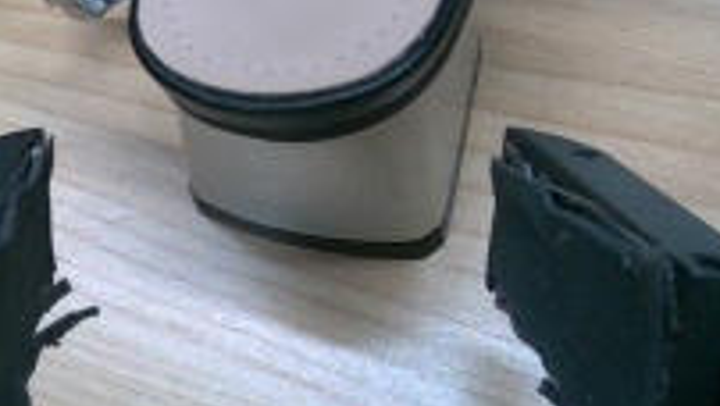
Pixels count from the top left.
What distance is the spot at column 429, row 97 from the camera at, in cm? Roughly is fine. Approx. 11 centimeters
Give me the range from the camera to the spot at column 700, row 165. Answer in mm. Approx. 155 millimeters
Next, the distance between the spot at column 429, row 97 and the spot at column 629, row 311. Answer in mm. Approx. 42 millimeters
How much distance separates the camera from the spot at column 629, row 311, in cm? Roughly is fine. Approx. 8 centimeters
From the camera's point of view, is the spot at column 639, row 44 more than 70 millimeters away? Yep
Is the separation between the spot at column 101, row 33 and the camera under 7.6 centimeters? Nope
